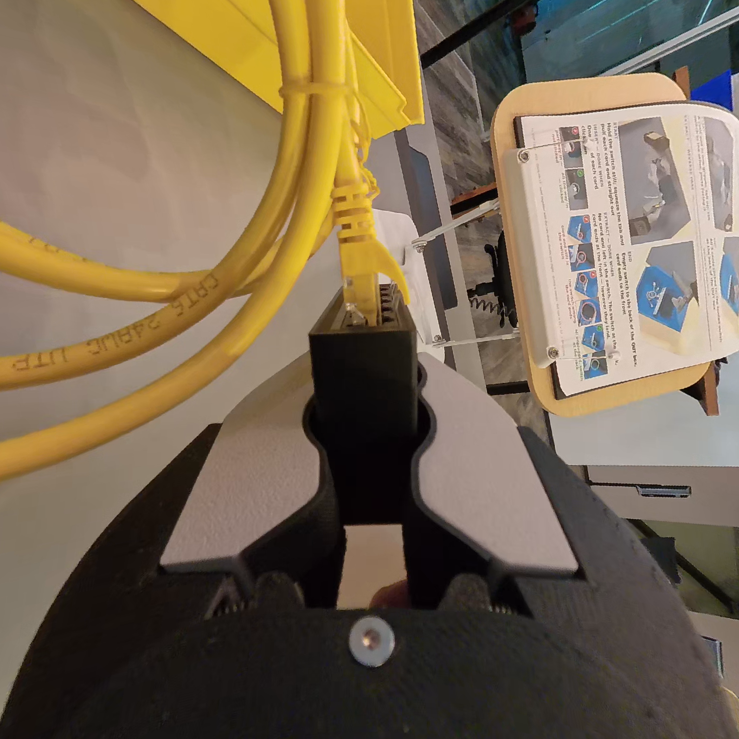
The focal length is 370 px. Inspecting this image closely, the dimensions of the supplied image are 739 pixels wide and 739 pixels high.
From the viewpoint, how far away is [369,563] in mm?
369

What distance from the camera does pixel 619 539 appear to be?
0.215 feet

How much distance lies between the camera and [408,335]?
82mm

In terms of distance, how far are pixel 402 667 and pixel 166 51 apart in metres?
0.369

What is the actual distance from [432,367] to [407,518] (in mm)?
50

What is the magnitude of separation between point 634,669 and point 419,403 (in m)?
0.065

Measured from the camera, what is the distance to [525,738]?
0.040 meters

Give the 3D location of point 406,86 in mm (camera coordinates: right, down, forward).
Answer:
(35, -264, 363)

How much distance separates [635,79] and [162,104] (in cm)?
46.0

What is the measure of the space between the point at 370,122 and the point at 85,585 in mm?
402

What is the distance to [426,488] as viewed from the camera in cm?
7.4

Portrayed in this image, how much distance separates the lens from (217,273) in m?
0.102

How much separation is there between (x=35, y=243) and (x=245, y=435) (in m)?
0.054

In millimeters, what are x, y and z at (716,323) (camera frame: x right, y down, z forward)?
(399, -51, 433)

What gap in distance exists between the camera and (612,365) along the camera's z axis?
408 mm

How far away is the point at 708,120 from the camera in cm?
43.0

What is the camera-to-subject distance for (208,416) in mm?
252

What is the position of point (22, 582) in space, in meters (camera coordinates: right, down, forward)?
(-0.157, 0.097, 0.165)
